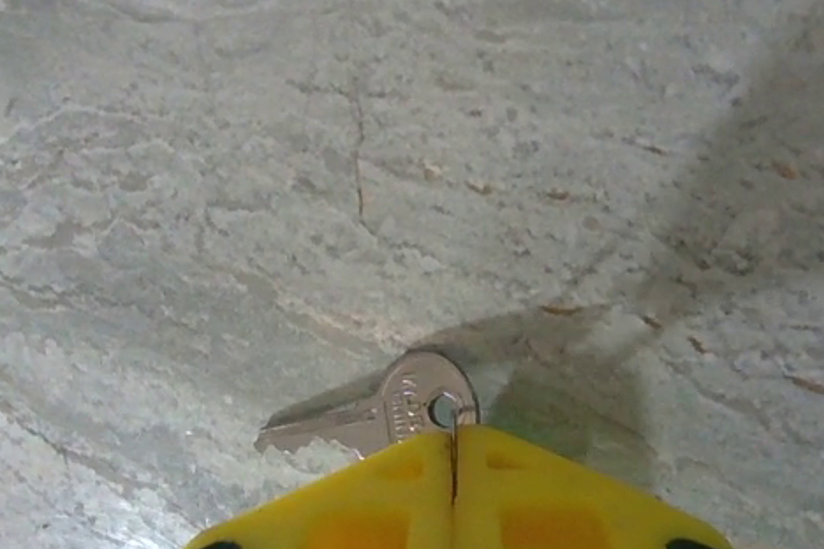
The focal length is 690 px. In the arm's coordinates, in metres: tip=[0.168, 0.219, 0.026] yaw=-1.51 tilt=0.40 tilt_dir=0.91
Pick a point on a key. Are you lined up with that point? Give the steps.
Key: at (421, 395)
Going straight down, the gripper lands at: (476, 426)
Gap right in the picture ≈ -0.009 m
Gap up in the picture ≈ 0.005 m
Picture right, in the arm's axes = (cos(yaw), sin(yaw)) = (cos(-1.51), sin(-1.51)) = (0.061, -0.998)
Picture up, in the arm's axes = (-sin(yaw), cos(yaw)) = (0.998, 0.061)
Move = gap right × picture right + gap up × picture up = -0.009 × (0.061, -0.998) + 0.005 × (0.998, 0.061) = (0.004, 0.009) m
Goal = tip + move = (0.168, 0.219) + (0.004, 0.009) = (0.172, 0.228) m
Length of the move = √(0.004² + 0.009²) = 0.010 m
Lined up (within 0.02 m)? 0.010 < 0.02, so yes
